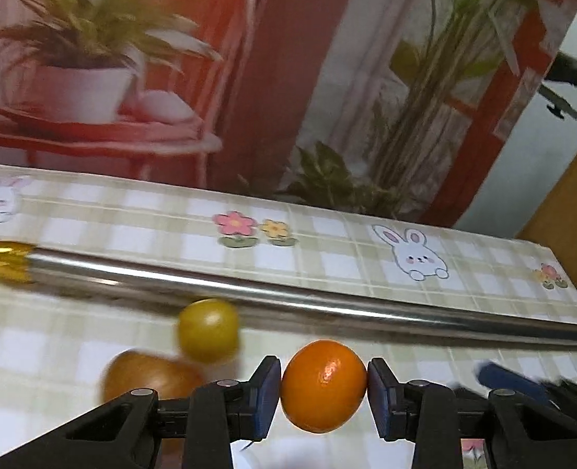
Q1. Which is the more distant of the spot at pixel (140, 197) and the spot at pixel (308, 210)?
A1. the spot at pixel (308, 210)

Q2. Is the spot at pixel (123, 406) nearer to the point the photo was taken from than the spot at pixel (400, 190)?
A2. yes

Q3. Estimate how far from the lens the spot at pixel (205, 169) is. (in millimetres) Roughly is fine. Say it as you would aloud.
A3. five hundred ninety millimetres

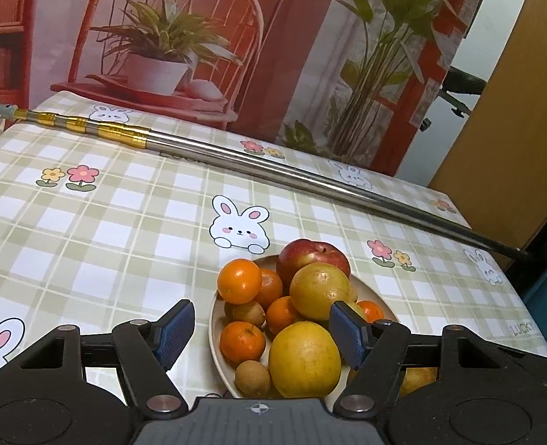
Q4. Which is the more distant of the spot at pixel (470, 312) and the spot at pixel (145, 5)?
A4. the spot at pixel (145, 5)

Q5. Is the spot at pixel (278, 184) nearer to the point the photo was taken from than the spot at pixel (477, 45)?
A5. yes

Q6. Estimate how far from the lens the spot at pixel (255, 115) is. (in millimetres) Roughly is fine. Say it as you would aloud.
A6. seven hundred sixty-eight millimetres

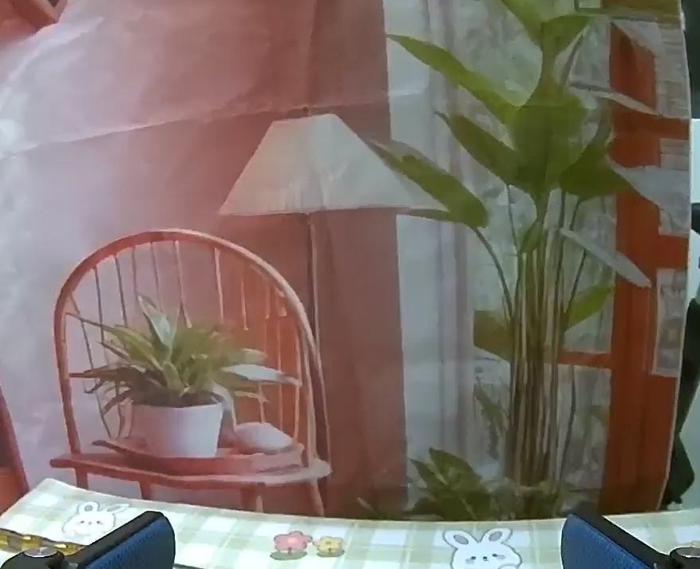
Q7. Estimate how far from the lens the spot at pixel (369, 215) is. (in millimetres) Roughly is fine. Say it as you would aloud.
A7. seven hundred thirty-eight millimetres

